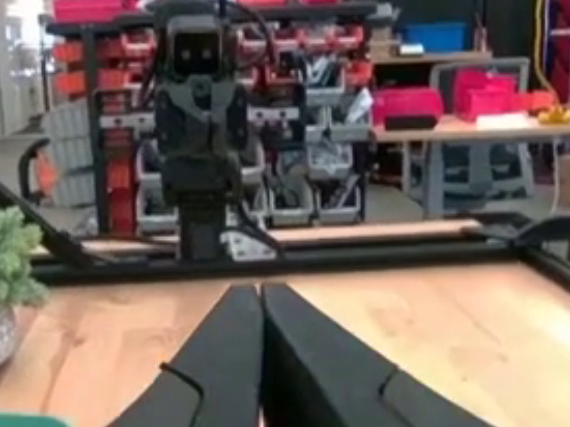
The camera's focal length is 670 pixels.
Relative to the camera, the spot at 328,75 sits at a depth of 2.2 m.
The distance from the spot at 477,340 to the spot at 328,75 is 1.7 m.
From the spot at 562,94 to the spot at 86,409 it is 3.9 m.
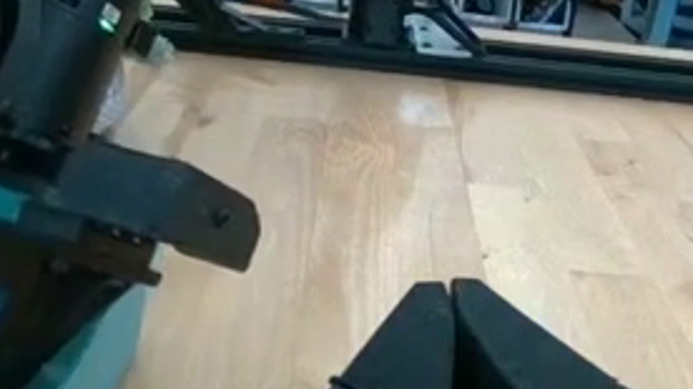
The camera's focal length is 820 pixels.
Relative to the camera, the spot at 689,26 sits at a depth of 2.7 m.
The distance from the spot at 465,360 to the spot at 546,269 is 0.4 m.
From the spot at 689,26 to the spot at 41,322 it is 2.8 m.
